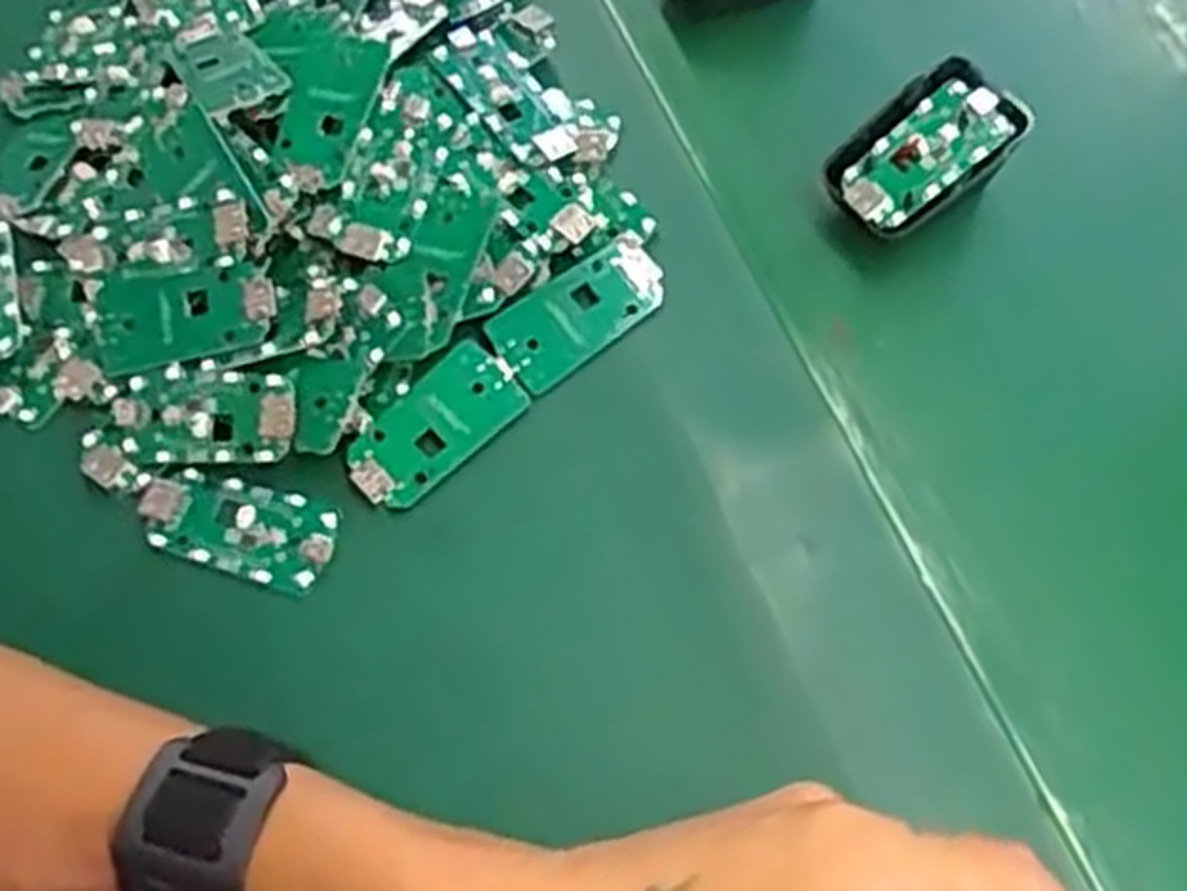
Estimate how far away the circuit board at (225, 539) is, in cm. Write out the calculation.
Endpoints: (139, 497), (333, 555)
True size ~ 6.6 cm
Size in the image = sqrt((333 - 139)**2 + (555 - 497)**2) = 202 px
Focal length ~ 1270 px
Distance from the camera = focal length * true size / size in the image = 1270 * 6.6 / 202 = 41.5 cm
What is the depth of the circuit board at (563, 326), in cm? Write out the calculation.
Endpoints: (504, 362), (653, 259)
True size ~ 6.3 cm
Size in the image = sqrt((653 - 504)**2 + (362 - 259)**2) = 181 px
Distance from the camera = focal length * true size / size in the image = 1270 * 6.3 / 181 = 44.2 cm
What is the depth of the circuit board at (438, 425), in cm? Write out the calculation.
Endpoints: (359, 491), (504, 363)
True size ~ 6.5 cm
Size in the image = sqrt((504 - 359)**2 + (491 - 363)**2) = 193 px
Distance from the camera = focal length * true size / size in the image = 1270 * 6.5 / 193 = 42.8 cm
